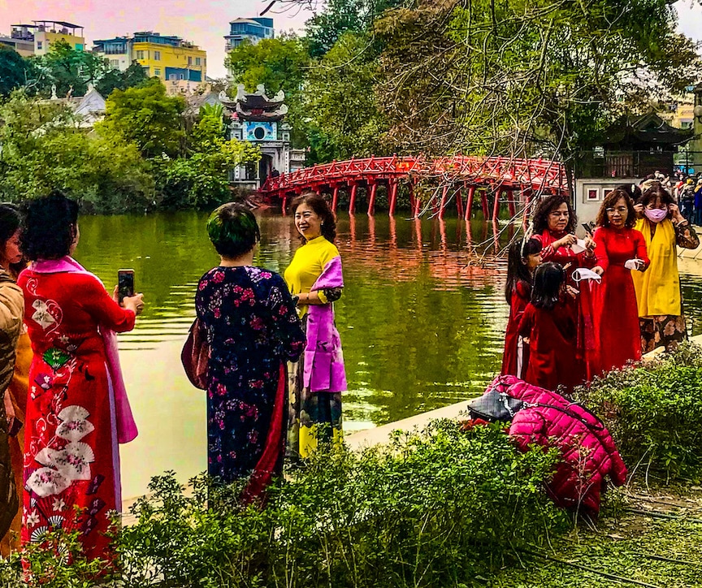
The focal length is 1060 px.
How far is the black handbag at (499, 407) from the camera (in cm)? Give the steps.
Edges: (471, 401), (520, 409)
Actual span ~ 20.4 cm
Span in the image = sqrt((520 - 471)**2 + (409 - 401)**2) = 50 px
Depth = focal length * actual span / span in the image = 1060 * 20.4 / 50 = 432.5 cm
